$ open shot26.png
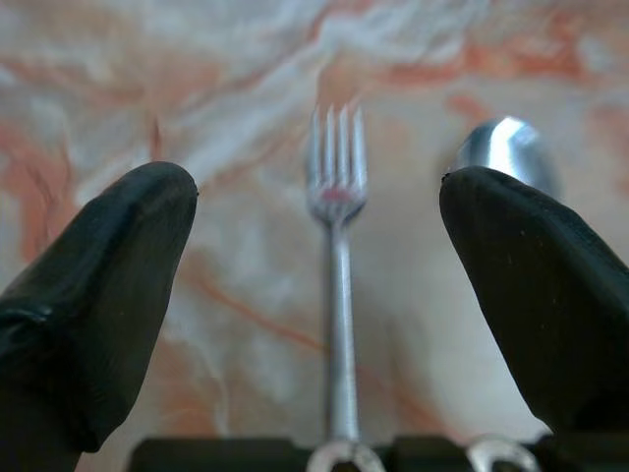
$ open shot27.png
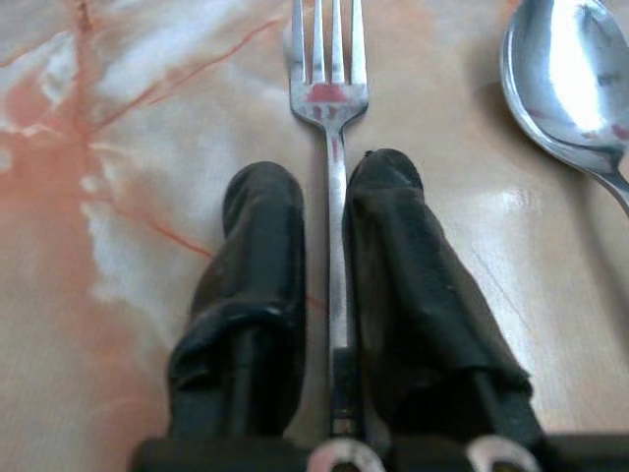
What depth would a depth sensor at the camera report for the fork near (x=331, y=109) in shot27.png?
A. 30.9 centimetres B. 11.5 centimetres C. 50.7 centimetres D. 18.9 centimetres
B. 11.5 centimetres
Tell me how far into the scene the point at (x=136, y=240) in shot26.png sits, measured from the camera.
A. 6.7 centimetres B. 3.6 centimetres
A. 6.7 centimetres
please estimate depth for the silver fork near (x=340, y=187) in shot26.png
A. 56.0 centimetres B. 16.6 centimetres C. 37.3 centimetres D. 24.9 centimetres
B. 16.6 centimetres
